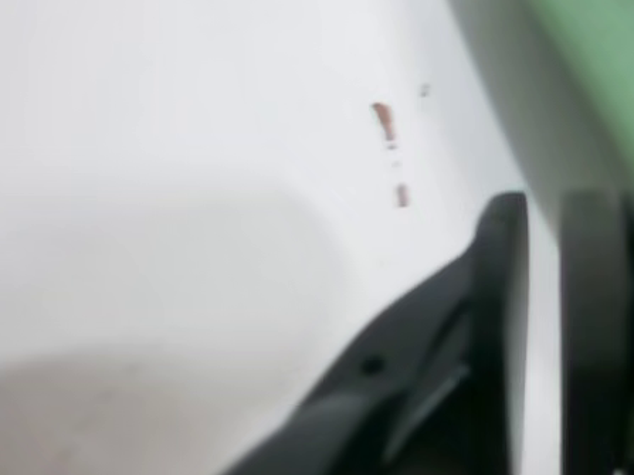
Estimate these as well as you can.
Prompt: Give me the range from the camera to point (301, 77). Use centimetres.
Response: Approx. 17.7 cm

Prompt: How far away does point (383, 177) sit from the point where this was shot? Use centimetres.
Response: Approx. 17.1 cm

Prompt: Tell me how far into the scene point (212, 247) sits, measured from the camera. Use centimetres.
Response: Approx. 17.1 cm

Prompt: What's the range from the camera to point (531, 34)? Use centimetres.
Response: Approx. 17.7 cm

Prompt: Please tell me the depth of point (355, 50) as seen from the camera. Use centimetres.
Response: Approx. 17.8 cm

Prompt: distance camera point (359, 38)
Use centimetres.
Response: Approx. 17.8 cm

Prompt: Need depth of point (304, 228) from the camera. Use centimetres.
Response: Approx. 17.1 cm

